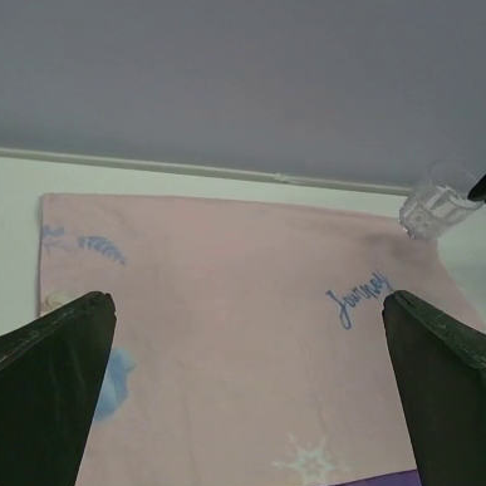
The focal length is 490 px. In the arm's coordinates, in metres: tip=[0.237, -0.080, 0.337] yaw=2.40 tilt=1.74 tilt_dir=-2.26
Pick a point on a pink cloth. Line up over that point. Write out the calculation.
Pink cloth: at (263, 393)
Going straight down, the gripper lands: below the picture
Gap right in the picture ≈ 0.092 m
Gap up in the picture ≈ 0.181 m
Picture right, in the arm's axes = (cos(yaw), sin(yaw)) = (cos(2.40), sin(2.40)) = (-0.737, 0.675)
Picture up, in the arm's axes = (-sin(yaw), cos(yaw)) = (-0.675, -0.737)
Move = gap right · picture right + gap up · picture up = 0.092 · (-0.737, 0.675) + 0.181 · (-0.675, -0.737) = (-0.190, -0.071) m
New position = tip + move = (0.237, -0.080) + (-0.190, -0.071) = (0.047, -0.151) m
Length of the move = √((-0.190)² + (-0.071)²) = 0.203 m
Lined up before the move (within 0.02 m)? 0.203 ≥ 0.02, so no
